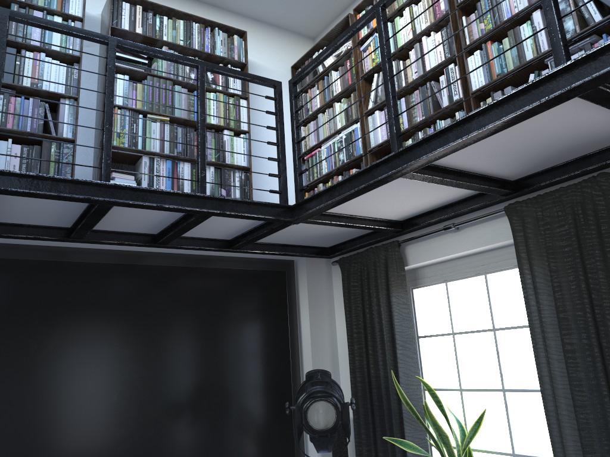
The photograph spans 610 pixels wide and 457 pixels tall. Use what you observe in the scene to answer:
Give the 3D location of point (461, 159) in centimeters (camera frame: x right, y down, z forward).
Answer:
(75, -23, 252)

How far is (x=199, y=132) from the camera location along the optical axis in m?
2.95

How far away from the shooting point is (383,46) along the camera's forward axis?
2599 mm

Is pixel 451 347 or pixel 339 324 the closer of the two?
pixel 451 347

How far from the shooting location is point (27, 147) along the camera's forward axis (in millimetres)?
3070

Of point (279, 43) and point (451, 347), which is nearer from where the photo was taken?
point (451, 347)

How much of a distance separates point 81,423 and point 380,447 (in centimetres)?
189

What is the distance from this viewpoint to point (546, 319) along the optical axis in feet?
8.52

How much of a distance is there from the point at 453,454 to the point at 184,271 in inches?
82.7

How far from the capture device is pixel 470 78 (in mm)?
2969

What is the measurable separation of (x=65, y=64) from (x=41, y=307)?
1.51 meters

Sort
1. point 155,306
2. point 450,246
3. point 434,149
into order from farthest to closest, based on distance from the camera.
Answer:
point 155,306
point 450,246
point 434,149

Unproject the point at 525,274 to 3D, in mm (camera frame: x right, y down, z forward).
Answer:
(1150, 348, 2751)

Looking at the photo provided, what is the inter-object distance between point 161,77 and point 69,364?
6.42 ft

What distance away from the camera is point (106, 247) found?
11.4 feet

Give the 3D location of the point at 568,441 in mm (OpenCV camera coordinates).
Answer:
(1218, 1084, 2444)

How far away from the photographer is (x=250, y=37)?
4545 millimetres

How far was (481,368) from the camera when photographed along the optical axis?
3.20 m

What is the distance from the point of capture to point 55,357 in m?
3.19

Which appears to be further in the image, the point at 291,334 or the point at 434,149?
the point at 291,334

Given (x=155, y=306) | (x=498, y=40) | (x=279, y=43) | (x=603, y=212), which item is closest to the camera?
(x=603, y=212)

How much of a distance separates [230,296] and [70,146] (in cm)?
153

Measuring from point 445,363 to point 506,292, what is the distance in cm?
67
